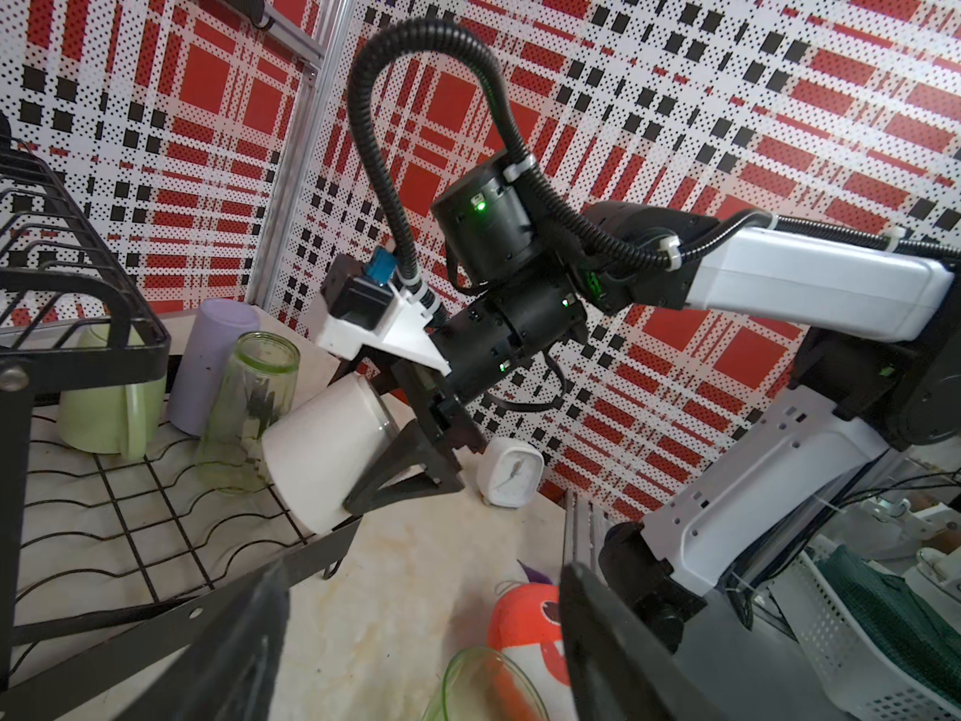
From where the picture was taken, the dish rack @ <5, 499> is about 15 centimetres away.
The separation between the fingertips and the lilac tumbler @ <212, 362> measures 40 centimetres.
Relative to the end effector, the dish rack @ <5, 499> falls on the left.
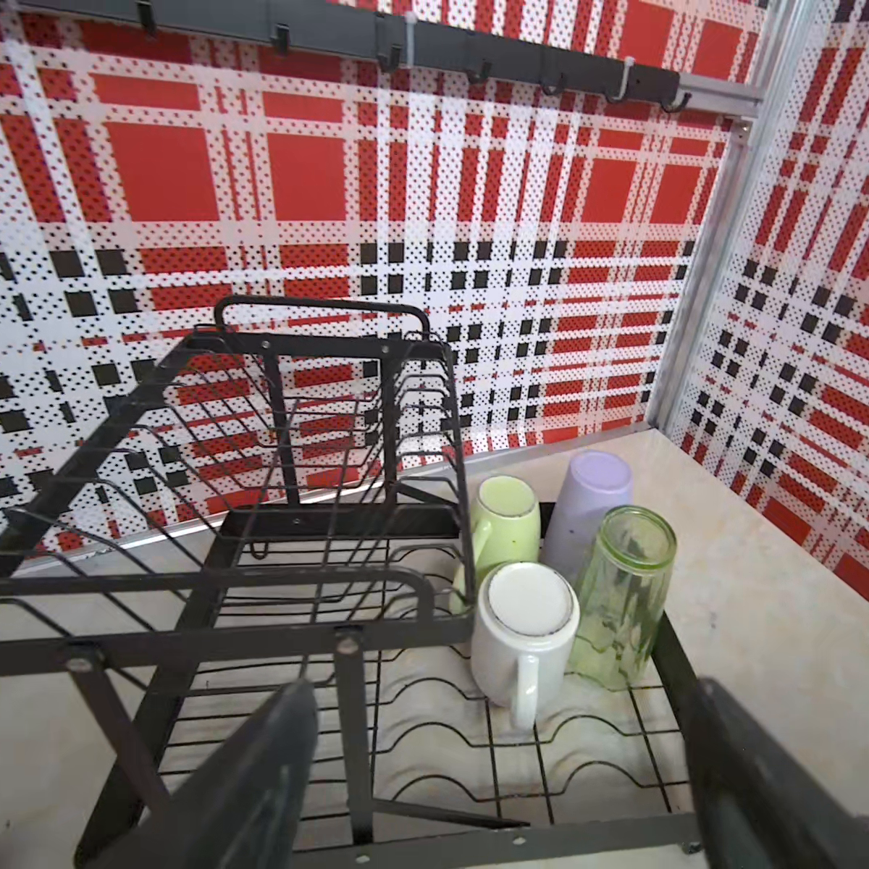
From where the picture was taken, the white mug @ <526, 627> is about 37 centimetres away.
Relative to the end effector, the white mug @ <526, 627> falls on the right.
